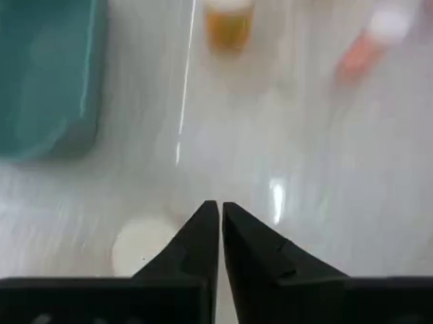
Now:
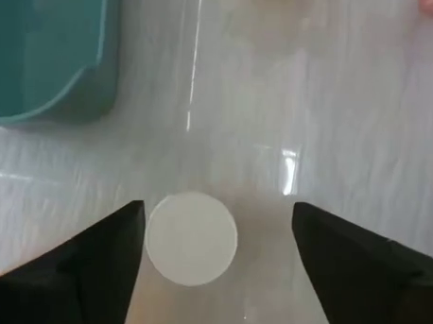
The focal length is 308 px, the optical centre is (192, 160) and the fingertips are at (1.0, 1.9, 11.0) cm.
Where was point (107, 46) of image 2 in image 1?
[88, 103]
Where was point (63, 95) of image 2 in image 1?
[52, 141]
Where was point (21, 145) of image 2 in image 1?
[13, 179]
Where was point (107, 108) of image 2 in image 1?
[88, 148]
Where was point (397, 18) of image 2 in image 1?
[327, 77]
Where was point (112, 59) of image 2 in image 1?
[94, 110]
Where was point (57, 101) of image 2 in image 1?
[46, 145]
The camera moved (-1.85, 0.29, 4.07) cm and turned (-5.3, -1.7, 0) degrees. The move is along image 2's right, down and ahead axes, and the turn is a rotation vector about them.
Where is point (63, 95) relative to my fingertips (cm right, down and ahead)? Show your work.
Match in image 1: (52, 141)
Lens distortion: small
Without the rotation = (52, 141) rotated by (5.3, 1.7, 0) degrees = (62, 113)
Shift in y = 113 - 95 = 18 px
Pixels from centre = 113 - 160 = -47 px
Depth = (focal length * move down - pixels from centre * move ahead) / shift = (308 * 0.29 - (-47) * 4.07) / 18 = (89.32 - (-191.29)) / 18 = 280.61 / 18 = 15.6 cm
Right of the camera = (x - centre x) * depth / focal length = (63 - 192) * 15.6 / 308 = -6.5 cm
Down from the camera = (y - centre y) * depth / focal length = (95 - 160) * 15.6 / 308 = -3.3 cm
From the fingertips = (right, down, depth) - fingertips = (-6.5, -3.3, 15.6) - (1.0, 1.9, 11.0) = (-7.5, -5.2, 4.6) cm
If I closed now, would that point be between the fingertips? no
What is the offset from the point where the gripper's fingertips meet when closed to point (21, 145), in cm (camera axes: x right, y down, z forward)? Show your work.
Match in image 1: (13, 179)
Lens distortion: small
Without the rotation = (13, 179) rotated by (5.3, 1.7, 0) degrees = (25, 150)
Shift in y = 150 - 145 = 5 px, too small to triangulate
Estimated depth: about 23.3 cm
Right of the camera: about -13.1 cm
Down from the camera: about -1.1 cm
From the fingertips = (right, down, depth) - fingertips = (-13.1, -1.1, 23.3) - (1.0, 1.9, 11.0) = (-14.1, -3.0, 12.3) cm
If I closed now, would that point be between the fingertips? no
